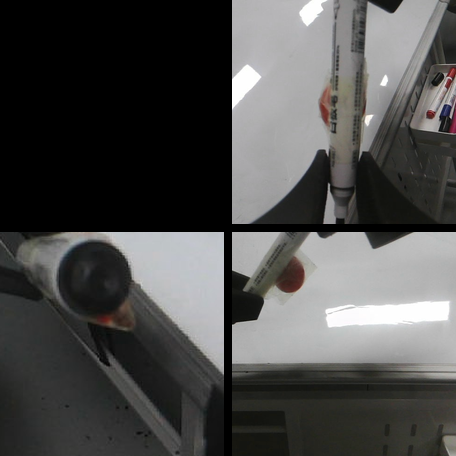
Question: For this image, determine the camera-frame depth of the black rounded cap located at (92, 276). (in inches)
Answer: Approx. 4.9 inches.

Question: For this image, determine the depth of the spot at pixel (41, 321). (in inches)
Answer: Approx. 50.4 inches.

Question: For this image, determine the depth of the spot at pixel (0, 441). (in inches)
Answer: Approx. 46.3 inches.

